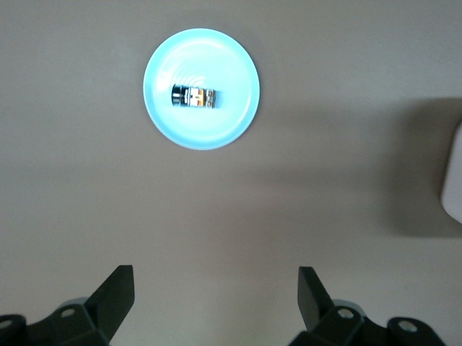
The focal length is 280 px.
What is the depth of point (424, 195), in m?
0.51
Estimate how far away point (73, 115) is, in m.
0.47
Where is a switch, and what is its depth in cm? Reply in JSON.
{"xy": [195, 96], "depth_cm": 42.6}
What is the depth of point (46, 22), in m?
0.43
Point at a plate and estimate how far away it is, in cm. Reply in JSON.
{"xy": [216, 58], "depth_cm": 44.2}
